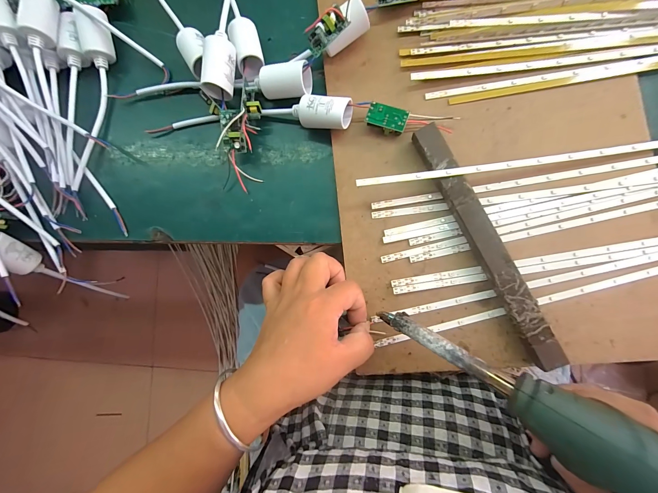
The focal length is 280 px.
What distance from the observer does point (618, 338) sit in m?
0.226

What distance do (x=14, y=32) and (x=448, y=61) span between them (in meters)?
0.413

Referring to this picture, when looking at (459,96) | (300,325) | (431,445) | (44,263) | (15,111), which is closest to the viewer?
(300,325)

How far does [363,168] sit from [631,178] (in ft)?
0.716

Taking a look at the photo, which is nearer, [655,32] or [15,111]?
[655,32]

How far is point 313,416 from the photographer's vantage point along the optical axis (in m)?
0.259

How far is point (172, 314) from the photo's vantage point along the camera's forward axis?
115.2 centimetres

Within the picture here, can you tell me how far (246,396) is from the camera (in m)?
0.194

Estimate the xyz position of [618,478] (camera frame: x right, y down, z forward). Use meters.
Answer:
(0.142, 0.113, 0.137)

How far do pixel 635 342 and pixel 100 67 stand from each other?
556mm

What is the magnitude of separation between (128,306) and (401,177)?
1371mm

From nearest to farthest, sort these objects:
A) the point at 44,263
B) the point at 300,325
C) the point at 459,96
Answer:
the point at 300,325 < the point at 459,96 < the point at 44,263

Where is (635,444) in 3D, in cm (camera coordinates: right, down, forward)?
(15.2, 9.8, 13.8)

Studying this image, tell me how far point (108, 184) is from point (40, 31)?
148 millimetres

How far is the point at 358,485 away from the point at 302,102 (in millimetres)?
286

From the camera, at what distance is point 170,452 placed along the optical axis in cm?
19.5

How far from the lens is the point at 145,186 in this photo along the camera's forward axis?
0.974ft

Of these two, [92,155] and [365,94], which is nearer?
[365,94]

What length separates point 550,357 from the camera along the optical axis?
216 millimetres

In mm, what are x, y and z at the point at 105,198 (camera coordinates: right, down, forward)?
(-234, -50, 293)

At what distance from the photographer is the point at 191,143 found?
289 mm

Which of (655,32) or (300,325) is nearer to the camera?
(300,325)

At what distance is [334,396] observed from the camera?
0.935 feet
